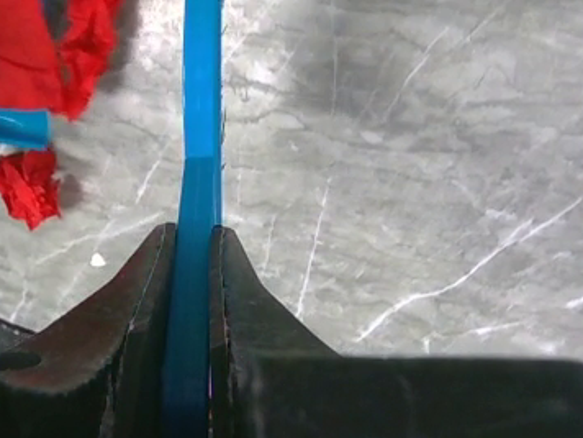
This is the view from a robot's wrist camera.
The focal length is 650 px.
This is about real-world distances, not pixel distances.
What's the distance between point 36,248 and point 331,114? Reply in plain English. The distance separating point 36,248 and point 331,114 is roughly 19.3 cm.
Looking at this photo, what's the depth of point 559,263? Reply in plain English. Point 559,263 has a depth from the camera of 31.4 cm.
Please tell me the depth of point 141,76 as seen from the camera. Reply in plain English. In camera coordinates, point 141,76 has a depth of 29.9 cm.
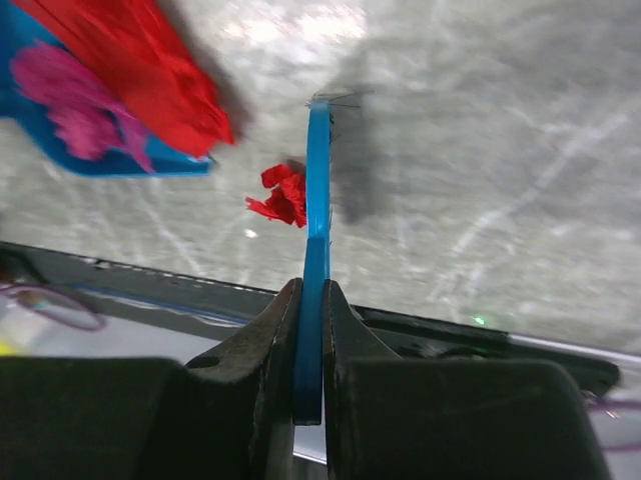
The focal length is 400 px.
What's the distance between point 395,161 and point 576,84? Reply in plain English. The distance separating point 395,161 and point 576,84 is roughly 9.0 cm.
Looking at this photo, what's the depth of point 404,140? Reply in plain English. Point 404,140 has a depth from the camera of 20.9 cm.
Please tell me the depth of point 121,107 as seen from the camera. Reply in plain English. In camera coordinates, point 121,107 has a depth of 23.6 cm.
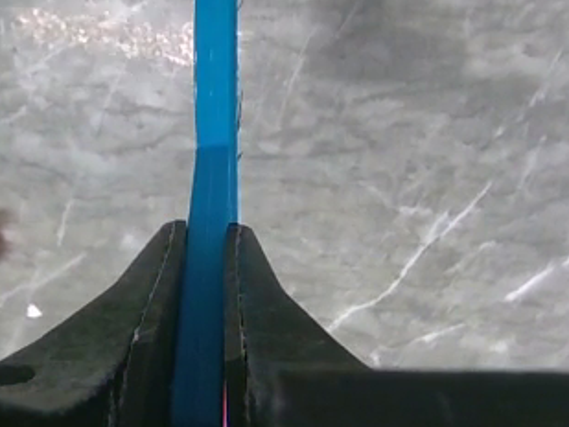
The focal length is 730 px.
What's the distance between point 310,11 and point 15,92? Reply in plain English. The distance separating point 310,11 and point 15,92 is roughly 14.6 cm.
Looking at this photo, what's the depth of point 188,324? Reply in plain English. Point 188,324 has a depth from the camera of 11.0 cm.
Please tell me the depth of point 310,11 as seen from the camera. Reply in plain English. In camera coordinates, point 310,11 has a depth of 28.5 cm.
